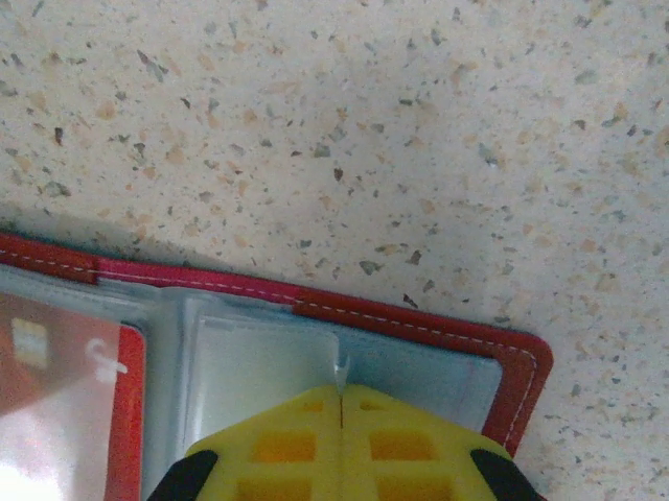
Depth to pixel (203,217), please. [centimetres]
Approximately 8.9 centimetres.

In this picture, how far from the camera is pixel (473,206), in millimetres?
Looks like 83 millimetres.

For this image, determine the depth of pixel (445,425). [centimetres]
The camera is 7.1 centimetres from pixel (445,425).

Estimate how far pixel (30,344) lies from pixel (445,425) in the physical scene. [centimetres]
9.3 centimetres or so.

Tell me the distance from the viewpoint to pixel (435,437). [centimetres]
That's 6.8 centimetres.

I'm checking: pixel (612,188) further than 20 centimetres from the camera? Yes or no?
no

